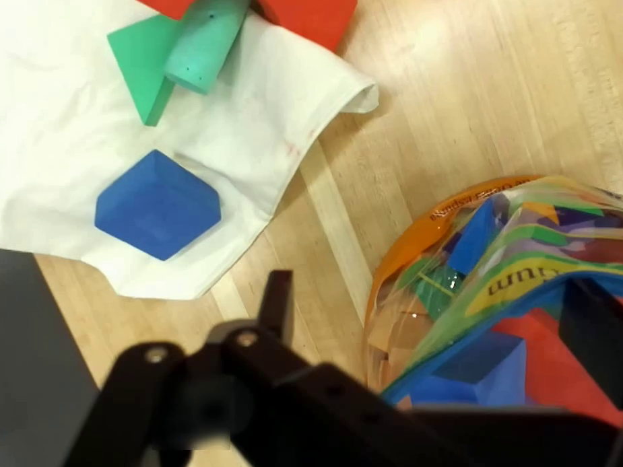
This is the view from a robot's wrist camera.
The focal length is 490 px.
Could you tell me how far apart the white cloth at column 43, row 149 and the blue block at column 157, row 204 really are?
1: 468 mm
2: 111 mm
3: 54 mm
4: 228 mm
2
Is the surface at column 595, row 295 located more distant from the camera compared to the white cloth at column 43, row 149?
1: No
2: Yes
1
Need to know if the blue block at column 157, row 204 is further from the camera than the surface at column 270, row 338.
1: No
2: Yes
2
